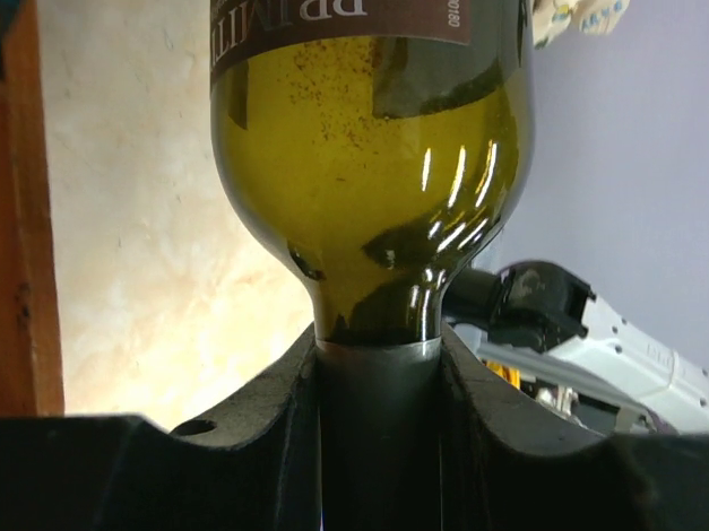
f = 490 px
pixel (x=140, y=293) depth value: 19.9 centimeters.
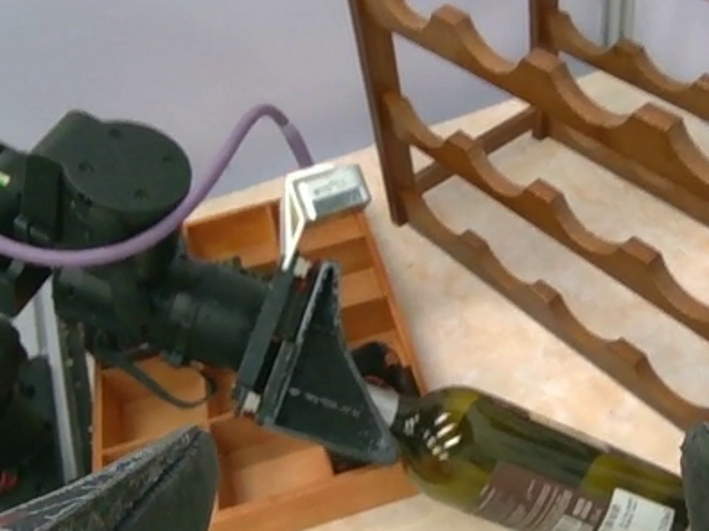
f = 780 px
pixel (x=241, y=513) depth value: 56.0 centimeters.
